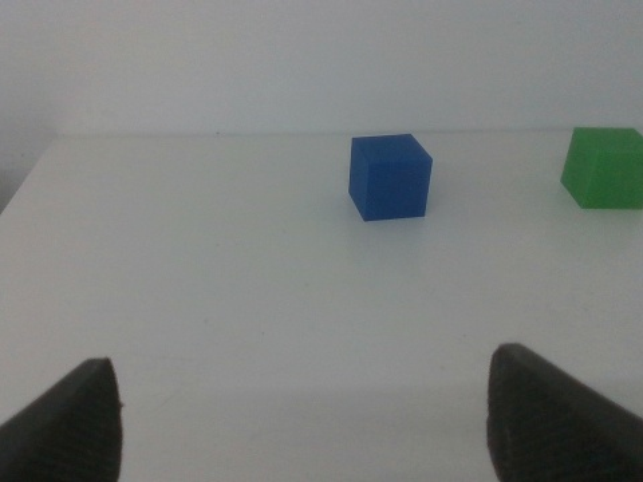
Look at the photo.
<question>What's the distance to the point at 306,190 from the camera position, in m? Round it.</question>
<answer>0.53 metres</answer>
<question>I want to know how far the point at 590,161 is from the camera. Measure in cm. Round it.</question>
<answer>49 centimetres</answer>
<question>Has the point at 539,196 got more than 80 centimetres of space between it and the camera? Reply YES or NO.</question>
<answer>NO</answer>
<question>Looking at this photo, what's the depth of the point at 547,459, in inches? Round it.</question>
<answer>4 inches</answer>
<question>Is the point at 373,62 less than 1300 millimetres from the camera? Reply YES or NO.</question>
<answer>YES</answer>
